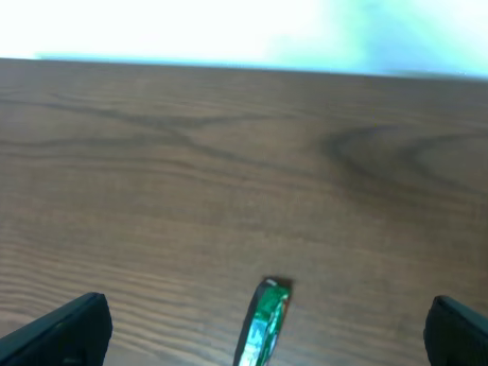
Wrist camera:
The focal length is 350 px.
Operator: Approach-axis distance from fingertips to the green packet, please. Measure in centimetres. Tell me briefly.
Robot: About 16 cm.
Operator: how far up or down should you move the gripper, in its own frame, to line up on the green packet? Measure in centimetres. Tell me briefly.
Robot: Roughly 18 cm down.
